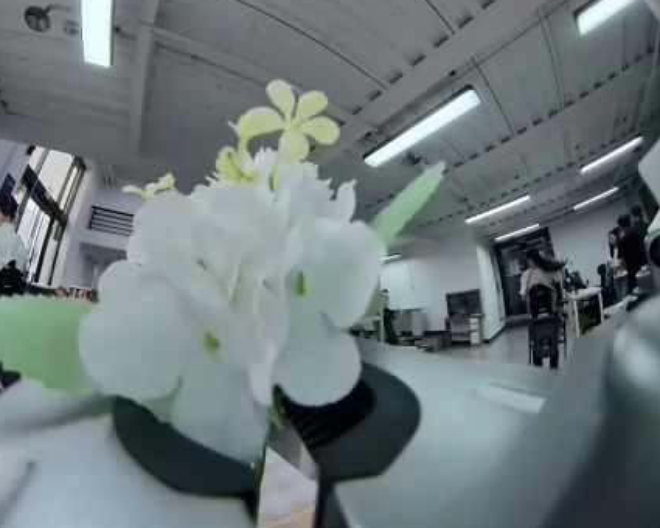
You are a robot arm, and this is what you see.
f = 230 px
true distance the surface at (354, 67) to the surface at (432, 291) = 5.15 m
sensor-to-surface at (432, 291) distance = 5.67 m
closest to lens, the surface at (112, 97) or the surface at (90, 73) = The surface at (90, 73)
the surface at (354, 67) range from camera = 1.49 m
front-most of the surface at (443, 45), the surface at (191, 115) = The surface at (443, 45)
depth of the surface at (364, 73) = 1.56 m
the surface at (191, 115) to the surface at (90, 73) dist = 1.02 m
